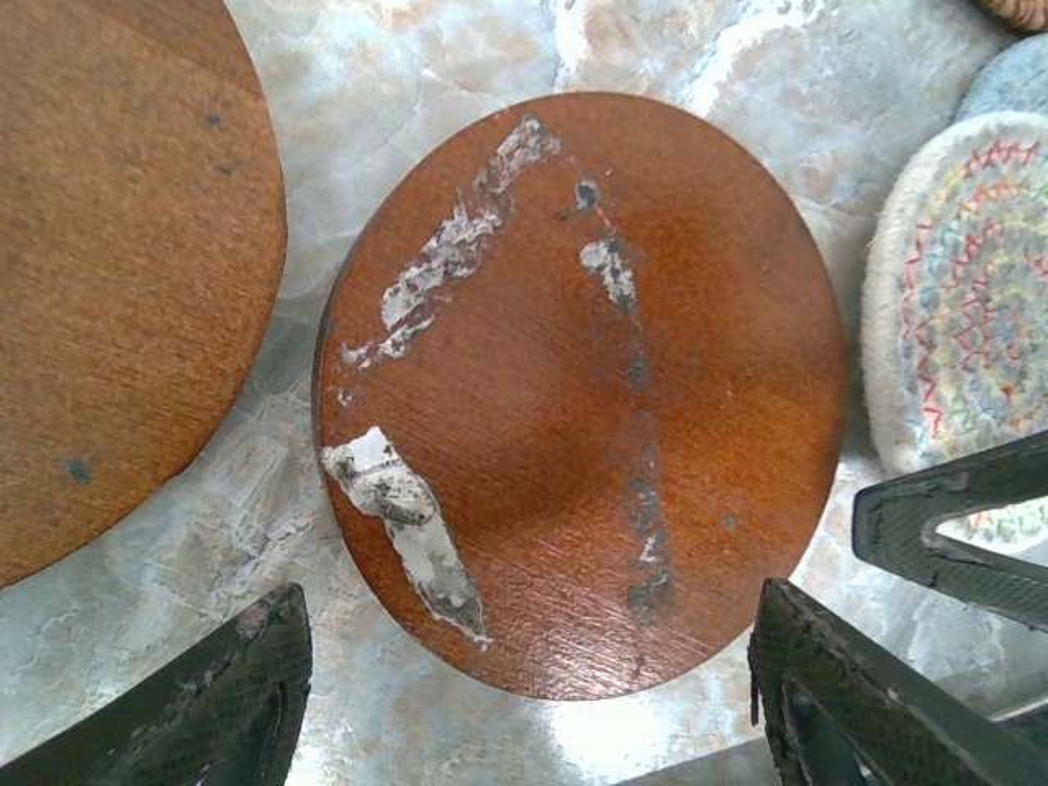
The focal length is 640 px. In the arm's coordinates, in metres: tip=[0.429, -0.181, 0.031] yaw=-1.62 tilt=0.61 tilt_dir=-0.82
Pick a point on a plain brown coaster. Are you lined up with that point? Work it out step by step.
Plain brown coaster: at (115, 264)
Spot straight below the gripper: (496, 589)
Gap right in the image ≈ -0.053 m
Gap up in the image ≈ 0.051 m
Image right, in the arm's axes = (cos(yaw), sin(yaw)) = (cos(-1.62), sin(-1.62)) = (-0.049, -0.999)
Image up, in the arm's axes = (-sin(yaw), cos(yaw)) = (0.999, -0.049)
Move = gap right × image right + gap up × image up = -0.053 × (-0.049, -0.999) + 0.051 × (0.999, -0.049) = (0.054, 0.050) m
New position = tip + move = (0.429, -0.181) + (0.054, 0.050) = (0.483, -0.131) m
Length of the move = √(0.054² + 0.050²) = 0.074 m
Lined up (within 0.02 m)? 0.074 ≥ 0.02, so no
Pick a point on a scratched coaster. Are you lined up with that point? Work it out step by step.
Scratched coaster: at (590, 411)
Spot straight below the gripper: (496, 589)
Gap right in the image ≈ 0.018 m
Gap up in the image ≈ 0.029 m
Image right, in the arm's axes = (cos(yaw), sin(yaw)) = (cos(-1.62), sin(-1.62)) = (-0.049, -0.999)
Image up, in the arm's axes = (-sin(yaw), cos(yaw)) = (0.999, -0.049)
Move = gap right × image right + gap up × image up = 0.018 × (-0.049, -0.999) + 0.029 × (0.999, -0.049) = (0.028, -0.019) m
New position = tip + move = (0.429, -0.181) + (0.028, -0.019) = (0.457, -0.200) m
Length of the move = √(0.028² + (-0.019)²) = 0.034 m
Lined up (within 0.02 m)? 0.034 ≥ 0.02, so no
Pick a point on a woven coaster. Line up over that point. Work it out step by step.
Woven coaster: at (958, 313)
Spot straight below the gripper: (496, 589)
Gap right in the image ≈ 0.124 m
Gap up in the image ≈ 0.049 m
Image right, in the arm's axes = (cos(yaw), sin(yaw)) = (cos(-1.62), sin(-1.62)) = (-0.049, -0.999)
Image up, in the arm's axes = (-sin(yaw), cos(yaw)) = (0.999, -0.049)
Move = gap right × image right + gap up × image up = 0.124 × (-0.049, -0.999) + 0.049 × (0.999, -0.049) = (0.043, -0.126) m
New position = tip + move = (0.429, -0.181) + (0.043, -0.126) = (0.472, -0.307) m
Length of the move = √(0.043² + (-0.126)²) = 0.133 m
Lined up before moving (within 0.02 m)? 0.133 ≥ 0.02, so no
